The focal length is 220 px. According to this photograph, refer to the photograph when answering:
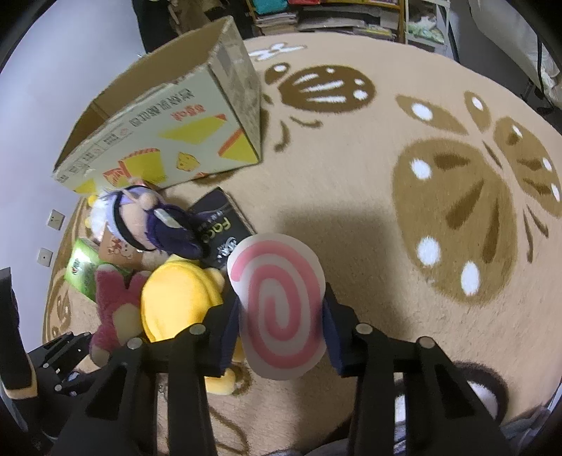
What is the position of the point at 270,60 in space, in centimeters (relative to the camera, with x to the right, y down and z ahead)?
(-1.5, -27.6, 26.4)

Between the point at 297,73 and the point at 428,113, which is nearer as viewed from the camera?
the point at 428,113

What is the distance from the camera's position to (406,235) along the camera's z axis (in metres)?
0.145

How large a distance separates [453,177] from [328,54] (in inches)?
10.31

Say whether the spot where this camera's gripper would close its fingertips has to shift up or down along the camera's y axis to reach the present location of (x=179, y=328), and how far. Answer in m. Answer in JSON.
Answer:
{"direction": "down", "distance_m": 0.024}

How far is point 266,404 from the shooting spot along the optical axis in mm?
127

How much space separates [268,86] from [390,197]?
20.7cm

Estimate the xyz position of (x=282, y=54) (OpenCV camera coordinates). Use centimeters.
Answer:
(0.4, -29.6, 26.8)

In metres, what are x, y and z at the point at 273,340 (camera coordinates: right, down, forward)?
(-0.003, 0.053, 0.098)

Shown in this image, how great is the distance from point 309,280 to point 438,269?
108 mm

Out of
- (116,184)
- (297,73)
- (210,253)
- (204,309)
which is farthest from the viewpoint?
(297,73)

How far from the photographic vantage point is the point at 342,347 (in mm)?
71

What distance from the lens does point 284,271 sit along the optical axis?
0.349ft

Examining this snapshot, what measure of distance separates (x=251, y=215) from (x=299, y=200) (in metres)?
0.042

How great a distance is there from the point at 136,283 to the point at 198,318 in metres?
0.088

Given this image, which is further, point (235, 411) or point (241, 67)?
point (241, 67)

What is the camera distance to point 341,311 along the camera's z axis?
3.58 inches

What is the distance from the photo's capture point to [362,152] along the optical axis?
6.89 inches

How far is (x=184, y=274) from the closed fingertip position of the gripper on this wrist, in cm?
6.5

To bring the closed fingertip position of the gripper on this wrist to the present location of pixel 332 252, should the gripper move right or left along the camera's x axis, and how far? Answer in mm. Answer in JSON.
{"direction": "right", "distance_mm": 37}

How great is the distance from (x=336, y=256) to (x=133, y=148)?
189 mm

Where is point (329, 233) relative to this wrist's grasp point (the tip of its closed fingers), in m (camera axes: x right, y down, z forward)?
(0.036, -0.036, 0.031)

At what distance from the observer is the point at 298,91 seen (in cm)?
22.0

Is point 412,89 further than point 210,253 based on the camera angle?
Yes

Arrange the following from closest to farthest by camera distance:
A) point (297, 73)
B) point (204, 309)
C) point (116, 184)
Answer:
point (204, 309) < point (116, 184) < point (297, 73)

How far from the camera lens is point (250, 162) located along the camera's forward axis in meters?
0.191

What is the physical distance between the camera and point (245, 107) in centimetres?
16.0
